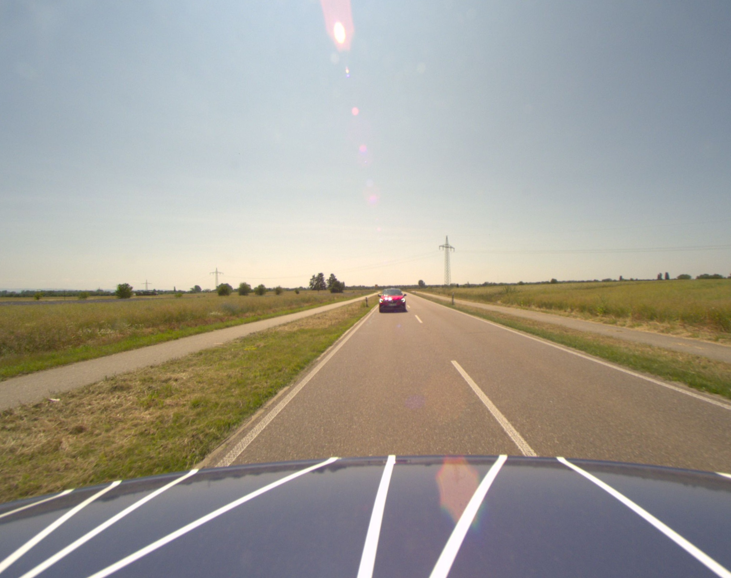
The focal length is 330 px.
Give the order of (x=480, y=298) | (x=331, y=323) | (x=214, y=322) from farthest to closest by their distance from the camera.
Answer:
(x=480, y=298)
(x=214, y=322)
(x=331, y=323)

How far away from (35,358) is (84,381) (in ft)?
13.2

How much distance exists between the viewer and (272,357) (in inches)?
353

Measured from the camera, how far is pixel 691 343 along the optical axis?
9.93m

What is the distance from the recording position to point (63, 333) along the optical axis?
1184cm

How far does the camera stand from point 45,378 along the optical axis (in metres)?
8.62

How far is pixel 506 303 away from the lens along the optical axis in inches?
1266

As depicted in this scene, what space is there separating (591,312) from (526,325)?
693 centimetres

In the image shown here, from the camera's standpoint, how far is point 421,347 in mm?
9228

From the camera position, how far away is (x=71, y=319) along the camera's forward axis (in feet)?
45.5

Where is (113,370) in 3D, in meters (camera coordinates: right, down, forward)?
(-6.46, 2.12, 9.10)

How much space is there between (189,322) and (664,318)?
21982 millimetres

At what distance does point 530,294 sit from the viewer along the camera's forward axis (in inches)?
1257

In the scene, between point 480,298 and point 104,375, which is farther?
point 480,298

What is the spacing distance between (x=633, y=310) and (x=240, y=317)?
2227 cm

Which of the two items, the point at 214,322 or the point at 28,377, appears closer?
the point at 28,377

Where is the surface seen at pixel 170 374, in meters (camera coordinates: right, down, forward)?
(-4.40, 1.95, 7.94)

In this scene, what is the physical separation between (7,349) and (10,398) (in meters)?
5.74

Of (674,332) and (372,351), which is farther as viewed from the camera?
(674,332)

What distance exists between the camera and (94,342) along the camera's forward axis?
40.1ft

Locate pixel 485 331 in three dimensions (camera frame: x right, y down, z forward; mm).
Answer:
(4575, 1604, 12030)

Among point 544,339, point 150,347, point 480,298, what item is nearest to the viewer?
point 544,339

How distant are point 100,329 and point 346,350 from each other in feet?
33.8
